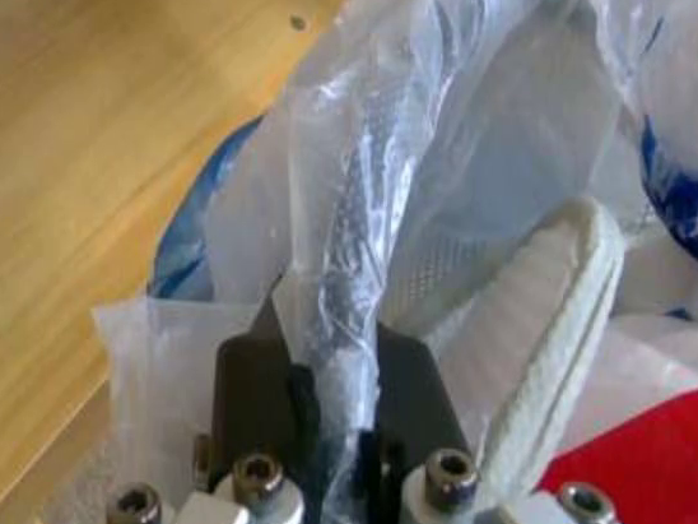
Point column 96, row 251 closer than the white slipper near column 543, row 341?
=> No
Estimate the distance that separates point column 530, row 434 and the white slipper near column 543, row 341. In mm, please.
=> 16 mm
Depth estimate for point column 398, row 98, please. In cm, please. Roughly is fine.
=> 13 cm
